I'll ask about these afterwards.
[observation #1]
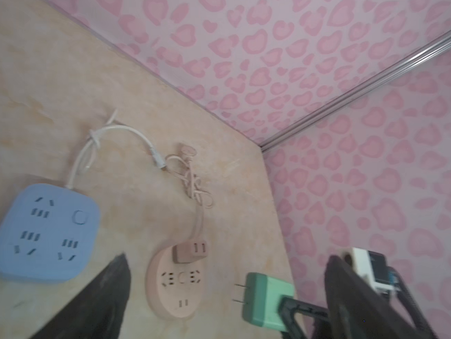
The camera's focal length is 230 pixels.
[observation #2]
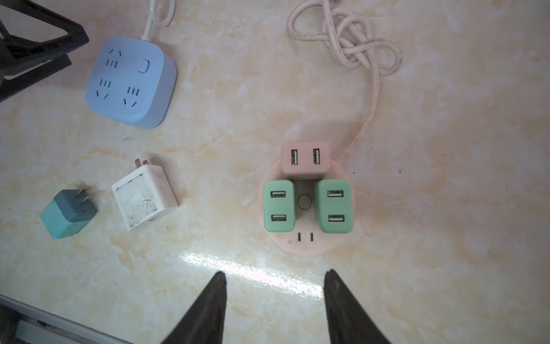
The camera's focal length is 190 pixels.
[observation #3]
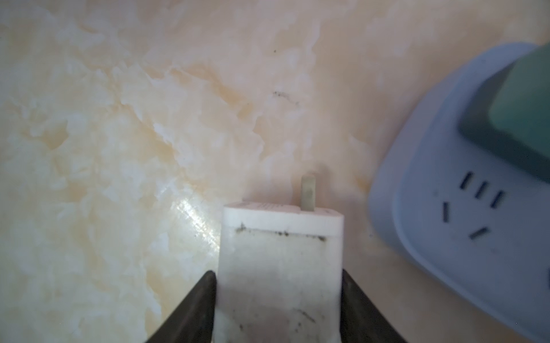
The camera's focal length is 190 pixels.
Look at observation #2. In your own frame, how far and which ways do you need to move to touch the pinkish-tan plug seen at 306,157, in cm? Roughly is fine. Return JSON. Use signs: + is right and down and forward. {"right_cm": 3, "down_cm": -3, "forward_cm": 9}
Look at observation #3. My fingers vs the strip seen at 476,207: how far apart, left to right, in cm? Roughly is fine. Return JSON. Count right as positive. {"right_cm": 8}
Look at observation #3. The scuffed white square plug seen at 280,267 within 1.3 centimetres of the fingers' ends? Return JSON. {"result": false}
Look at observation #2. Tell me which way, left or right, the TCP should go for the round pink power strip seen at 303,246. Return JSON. {"result": "right"}
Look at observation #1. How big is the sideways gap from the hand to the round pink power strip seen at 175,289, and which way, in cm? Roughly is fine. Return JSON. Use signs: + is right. {"right_cm": -8}
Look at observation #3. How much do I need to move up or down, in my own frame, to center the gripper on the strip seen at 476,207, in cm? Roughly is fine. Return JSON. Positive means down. {"down_cm": -4}
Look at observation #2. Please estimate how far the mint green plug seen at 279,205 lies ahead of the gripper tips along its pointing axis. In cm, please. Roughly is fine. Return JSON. {"result_cm": 7}
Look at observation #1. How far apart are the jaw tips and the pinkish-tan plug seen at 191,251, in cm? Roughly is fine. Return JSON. {"result_cm": 29}
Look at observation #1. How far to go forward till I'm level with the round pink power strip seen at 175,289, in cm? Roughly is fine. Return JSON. {"result_cm": 16}
